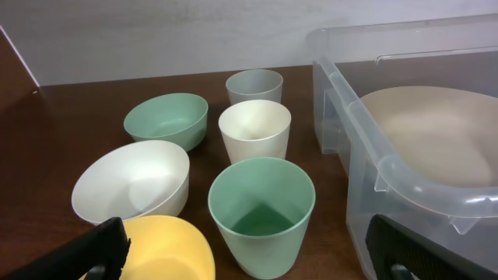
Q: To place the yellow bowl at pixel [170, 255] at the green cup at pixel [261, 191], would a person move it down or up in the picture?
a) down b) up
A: b
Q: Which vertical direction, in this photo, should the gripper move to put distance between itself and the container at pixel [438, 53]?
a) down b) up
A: a
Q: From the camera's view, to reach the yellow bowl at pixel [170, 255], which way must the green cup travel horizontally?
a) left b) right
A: a
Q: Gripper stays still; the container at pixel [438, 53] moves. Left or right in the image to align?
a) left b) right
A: a
